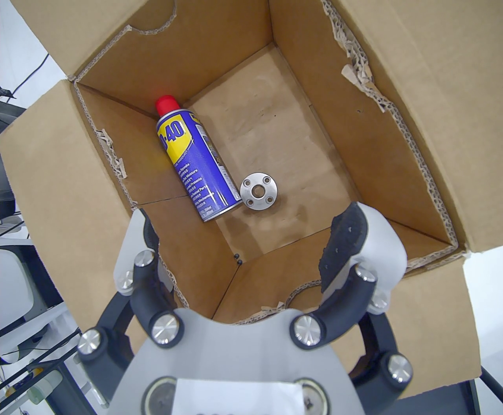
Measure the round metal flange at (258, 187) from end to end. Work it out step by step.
True span: about 5.6 cm
Edges: (258, 172), (258, 210)
Span in the image = 210 - 172 = 38 px
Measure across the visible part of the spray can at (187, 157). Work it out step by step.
True span: about 6.2 cm
Edges: (173, 165), (212, 144)
Span in the image = sqrt((212 - 173)^2 + (165 - 144)^2) = 44 px
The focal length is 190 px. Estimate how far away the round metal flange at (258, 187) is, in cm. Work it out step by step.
Depth = focal length * true span / span in the image = 190 * 5.6 / 38 = 28.0 cm
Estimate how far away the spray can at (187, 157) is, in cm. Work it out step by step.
Depth = focal length * true span / span in the image = 190 * 6.2 / 44 = 26.8 cm
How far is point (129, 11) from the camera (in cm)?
15.5
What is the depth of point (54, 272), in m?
0.192
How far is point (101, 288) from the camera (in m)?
0.187
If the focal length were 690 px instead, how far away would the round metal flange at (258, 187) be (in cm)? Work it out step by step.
Depth = focal length * true span / span in the image = 690 * 5.6 / 38 = 101.7 cm
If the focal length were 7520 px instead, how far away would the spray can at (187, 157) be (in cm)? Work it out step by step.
Depth = focal length * true span / span in the image = 7520 * 6.2 / 44 = 1059.6 cm
